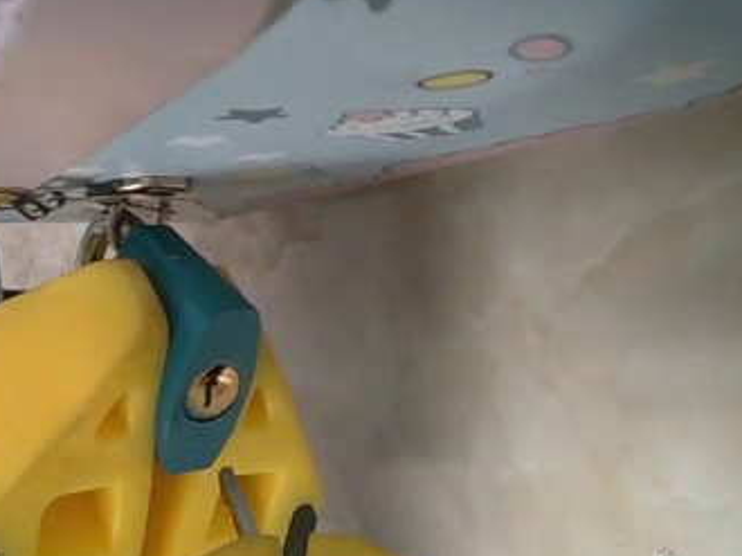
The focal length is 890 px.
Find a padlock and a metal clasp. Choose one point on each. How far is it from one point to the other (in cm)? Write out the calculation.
Padlock: pixel (185, 336), depth ~ 10.8 cm
Metal clasp: pixel (73, 196), depth ~ 12.4 cm
Offset in the image plane ~ 2.5 cm
Depth offset = 12.4 - 10.8 = 1.6 cm
Straight-line distance = sqrt(offset in the image plane**2 + depth offset**2) = sqrt(2.5**2 + 1.6**2) = 3.0 cm
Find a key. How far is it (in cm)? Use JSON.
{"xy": [237, 498], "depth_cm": 12.3}
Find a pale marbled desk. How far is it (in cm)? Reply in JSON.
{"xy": [653, 377], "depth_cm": 12.3}
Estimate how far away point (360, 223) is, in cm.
18.6
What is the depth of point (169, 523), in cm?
11.9
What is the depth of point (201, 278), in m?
0.112
